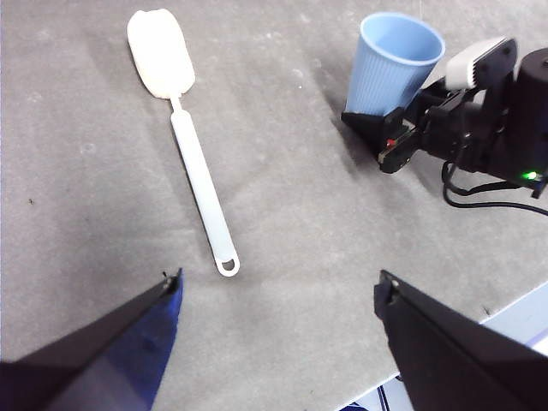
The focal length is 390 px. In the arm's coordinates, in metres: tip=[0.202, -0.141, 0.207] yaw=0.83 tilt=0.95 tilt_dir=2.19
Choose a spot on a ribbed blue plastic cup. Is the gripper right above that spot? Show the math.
Ribbed blue plastic cup: pixel (400, 49)
Going straight down, the gripper lands at: (207, 377)
Error right in the picture ≈ 0.150 m
Error up in the picture ≈ 0.294 m
Picture right, in the arm's axes = (cos(yaw), sin(yaw)) = (cos(0.83), sin(0.83)) = (0.675, 0.738)
Picture up, in the arm's axes = (-sin(yaw), cos(yaw)) = (-0.738, 0.675)
Move = error right * picture right + error up * picture up = 0.150 * (0.675, 0.738) + 0.294 * (-0.738, 0.675) = (-0.116, 0.309) m
Target = tip + move = (0.202, -0.141) + (-0.116, 0.309) = (0.086, 0.168) m
Distance to move = sqrt((-0.116)^2 + 0.309^2) = 0.330 m
Lined up (within 0.02 m)? 0.330 >= 0.02, so no
